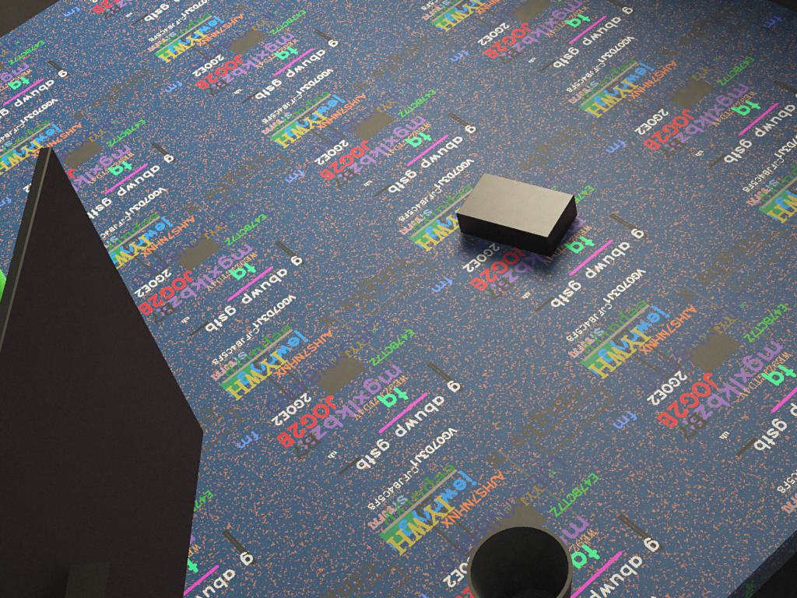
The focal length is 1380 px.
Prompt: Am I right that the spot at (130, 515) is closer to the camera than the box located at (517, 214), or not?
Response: yes

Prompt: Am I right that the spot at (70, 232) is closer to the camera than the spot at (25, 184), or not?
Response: yes

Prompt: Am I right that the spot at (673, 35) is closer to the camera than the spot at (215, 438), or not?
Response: no

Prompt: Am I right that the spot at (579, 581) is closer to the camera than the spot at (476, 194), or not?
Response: yes

